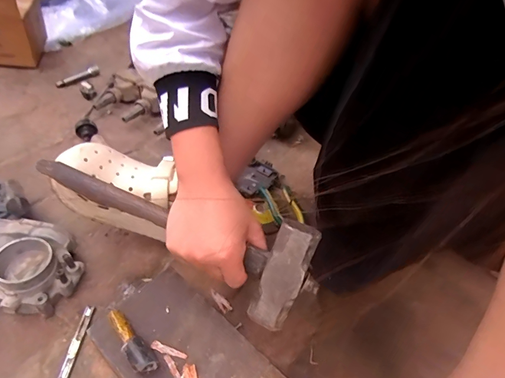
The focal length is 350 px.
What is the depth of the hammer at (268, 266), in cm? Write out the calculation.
Edge pixels: (38, 161), (299, 291)
Physical size across the line of sight ≈ 32.9 cm
Size in the image = √((299 − 38)² + (291 − 161)²) = 292 px
Depth = focal length × physical size / size in the image = 350 × 32.9 / 292 = 39.4 cm
